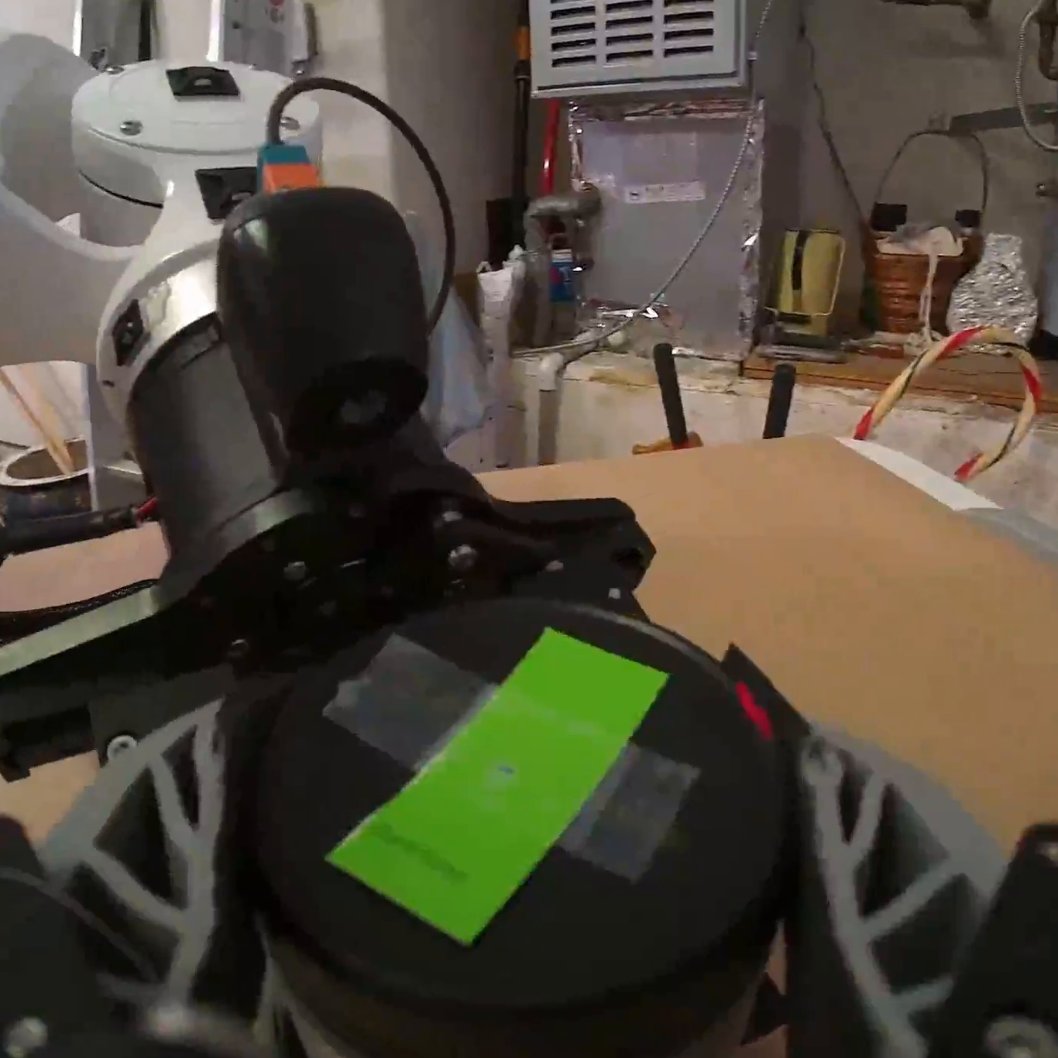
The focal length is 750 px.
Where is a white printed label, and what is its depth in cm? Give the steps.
Pixel: (636, 192)
Edges: (621, 196), (705, 190)
Size in pixels = sqrt((705 - 621)^2 + (196 - 190)^2) = 84 px
Physical size: about 15.5 cm
Distance = focal length * physical size / size in pixels = 750 * 15.5 / 84 = 138.4 cm
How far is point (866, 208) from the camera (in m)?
1.540
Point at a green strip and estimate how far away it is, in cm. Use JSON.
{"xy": [485, 811], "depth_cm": 8.6}
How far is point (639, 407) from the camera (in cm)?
128.9
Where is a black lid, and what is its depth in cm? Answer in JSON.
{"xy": [602, 971], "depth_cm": 6.8}
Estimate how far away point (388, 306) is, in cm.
12.6
